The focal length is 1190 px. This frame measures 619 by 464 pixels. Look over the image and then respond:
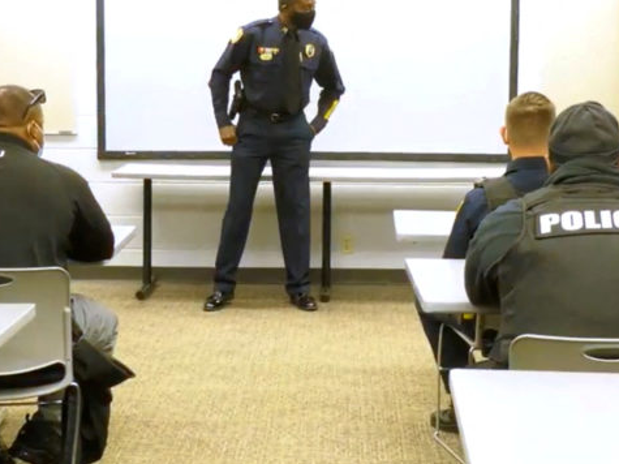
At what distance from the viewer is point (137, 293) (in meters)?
6.77

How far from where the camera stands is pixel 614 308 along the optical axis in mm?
2651

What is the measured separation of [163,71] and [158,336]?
1.91 m

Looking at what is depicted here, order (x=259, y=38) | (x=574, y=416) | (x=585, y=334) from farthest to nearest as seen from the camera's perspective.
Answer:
1. (x=259, y=38)
2. (x=585, y=334)
3. (x=574, y=416)

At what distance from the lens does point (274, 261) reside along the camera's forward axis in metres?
7.14

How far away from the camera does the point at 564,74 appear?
6.91 metres

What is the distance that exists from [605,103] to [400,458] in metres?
3.54

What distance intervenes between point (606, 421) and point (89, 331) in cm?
220

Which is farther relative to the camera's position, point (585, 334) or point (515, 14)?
point (515, 14)

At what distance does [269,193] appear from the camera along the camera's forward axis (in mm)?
7078

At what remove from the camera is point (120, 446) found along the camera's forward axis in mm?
4068

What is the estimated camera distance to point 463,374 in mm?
2147

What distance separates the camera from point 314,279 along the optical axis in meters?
7.12

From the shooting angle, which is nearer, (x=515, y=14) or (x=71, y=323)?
(x=71, y=323)

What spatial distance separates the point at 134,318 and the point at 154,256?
3.38 ft

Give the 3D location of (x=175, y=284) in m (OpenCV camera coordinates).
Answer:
(-0.80, 0.32, 7.15)

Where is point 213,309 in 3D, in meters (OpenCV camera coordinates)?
(-0.52, 0.42, 6.39)

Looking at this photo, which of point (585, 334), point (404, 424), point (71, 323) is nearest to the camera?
point (585, 334)

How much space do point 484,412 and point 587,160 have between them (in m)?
1.10

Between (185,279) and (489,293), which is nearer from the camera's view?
(489,293)

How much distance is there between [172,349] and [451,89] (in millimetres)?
2496

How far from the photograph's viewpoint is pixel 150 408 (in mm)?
4528

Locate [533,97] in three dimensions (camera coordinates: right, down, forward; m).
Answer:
(0.69, -0.41, 3.64)
